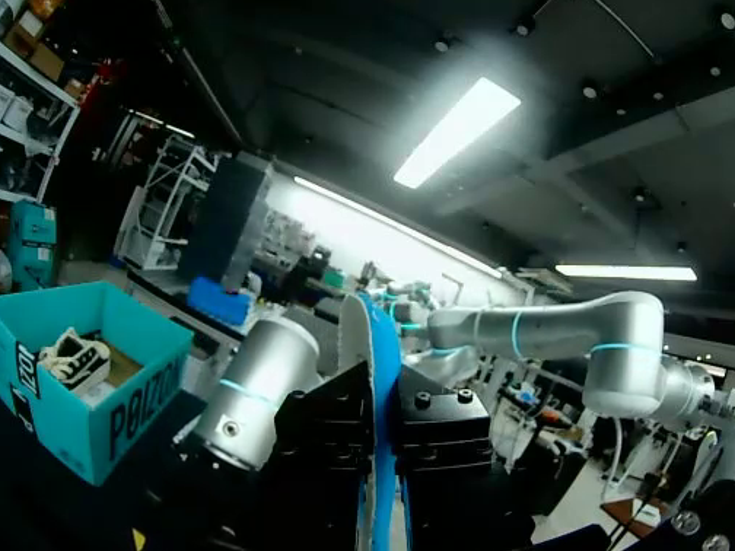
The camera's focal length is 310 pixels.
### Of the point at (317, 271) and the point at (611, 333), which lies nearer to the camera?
the point at (611, 333)

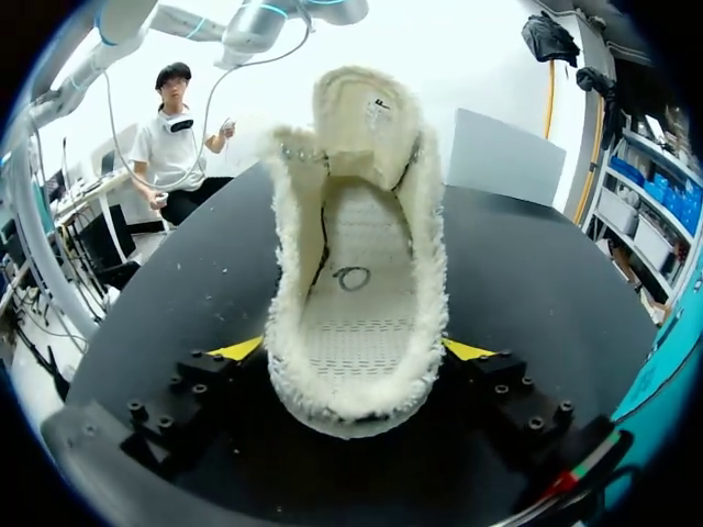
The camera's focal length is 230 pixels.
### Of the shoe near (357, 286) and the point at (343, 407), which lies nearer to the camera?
the point at (343, 407)

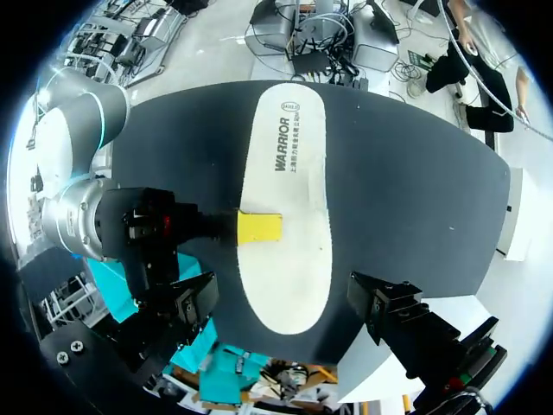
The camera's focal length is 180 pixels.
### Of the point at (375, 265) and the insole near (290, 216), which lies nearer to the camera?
the insole near (290, 216)

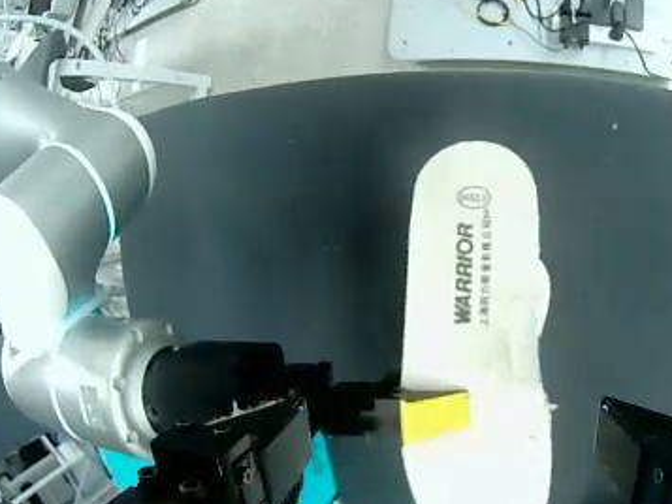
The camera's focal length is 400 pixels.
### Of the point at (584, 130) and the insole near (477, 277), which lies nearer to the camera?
the insole near (477, 277)

